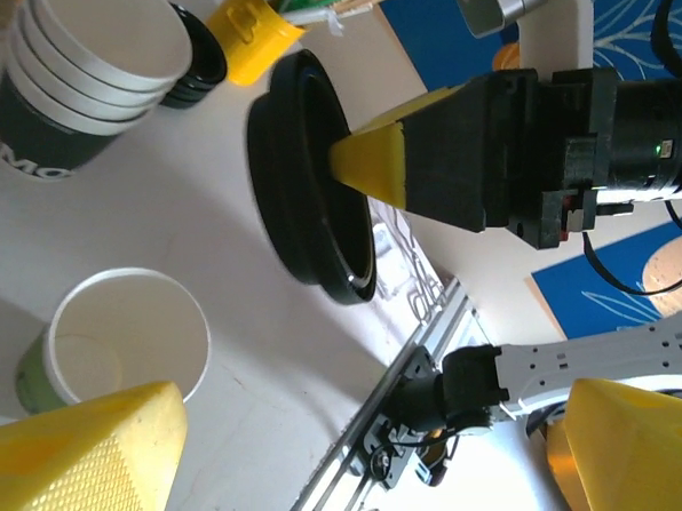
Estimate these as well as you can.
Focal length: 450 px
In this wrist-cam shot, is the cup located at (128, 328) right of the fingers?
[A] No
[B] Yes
[A]
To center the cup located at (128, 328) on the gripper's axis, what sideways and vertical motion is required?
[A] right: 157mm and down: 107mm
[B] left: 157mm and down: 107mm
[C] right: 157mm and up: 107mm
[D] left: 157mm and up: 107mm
[B]
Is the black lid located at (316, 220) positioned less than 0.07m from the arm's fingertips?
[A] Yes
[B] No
[A]
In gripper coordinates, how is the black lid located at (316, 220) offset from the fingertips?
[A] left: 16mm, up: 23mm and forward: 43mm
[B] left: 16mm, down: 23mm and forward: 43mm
[A]
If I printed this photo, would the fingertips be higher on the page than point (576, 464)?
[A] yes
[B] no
[A]
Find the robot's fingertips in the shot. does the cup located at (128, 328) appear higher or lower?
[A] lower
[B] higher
[B]
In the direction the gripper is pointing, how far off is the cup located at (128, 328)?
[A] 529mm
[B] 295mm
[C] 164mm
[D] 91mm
[C]
